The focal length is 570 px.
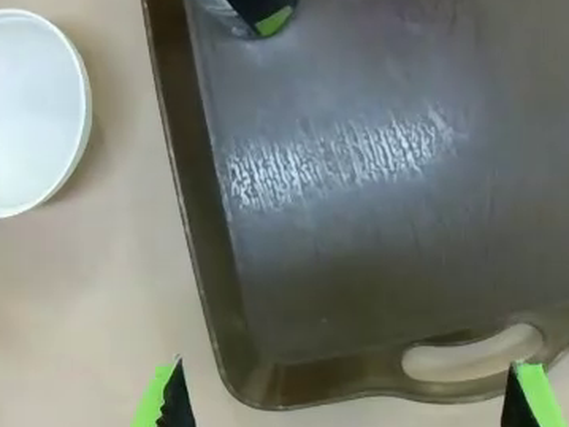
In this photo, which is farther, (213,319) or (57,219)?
(57,219)

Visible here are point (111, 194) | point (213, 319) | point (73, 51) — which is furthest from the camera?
point (111, 194)

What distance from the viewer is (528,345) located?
31.8 cm

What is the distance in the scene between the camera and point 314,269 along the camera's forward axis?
0.328 metres

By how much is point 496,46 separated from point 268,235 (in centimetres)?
17.3

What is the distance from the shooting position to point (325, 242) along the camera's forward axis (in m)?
0.326

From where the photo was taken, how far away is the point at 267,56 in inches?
12.50

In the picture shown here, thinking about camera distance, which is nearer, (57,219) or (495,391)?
(495,391)

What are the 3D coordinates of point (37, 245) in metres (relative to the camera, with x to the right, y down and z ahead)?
(-0.156, 0.020, 0.339)

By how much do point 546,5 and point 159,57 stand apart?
229 millimetres

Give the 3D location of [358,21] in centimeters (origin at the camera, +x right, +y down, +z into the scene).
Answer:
(4.1, -10.9, 31.3)

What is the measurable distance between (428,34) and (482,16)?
0.116ft

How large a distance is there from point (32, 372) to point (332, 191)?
0.750ft

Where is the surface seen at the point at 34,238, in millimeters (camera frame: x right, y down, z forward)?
(-158, 16, 339)

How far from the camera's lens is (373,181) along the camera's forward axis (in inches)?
12.65

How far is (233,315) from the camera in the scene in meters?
0.324

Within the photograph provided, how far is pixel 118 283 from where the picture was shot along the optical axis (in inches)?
13.33

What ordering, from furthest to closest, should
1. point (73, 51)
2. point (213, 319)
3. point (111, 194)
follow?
point (111, 194) → point (213, 319) → point (73, 51)

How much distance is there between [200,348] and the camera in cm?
33.9

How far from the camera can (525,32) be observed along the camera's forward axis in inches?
12.16

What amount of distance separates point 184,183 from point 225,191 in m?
0.031

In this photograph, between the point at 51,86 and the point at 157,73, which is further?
the point at 51,86
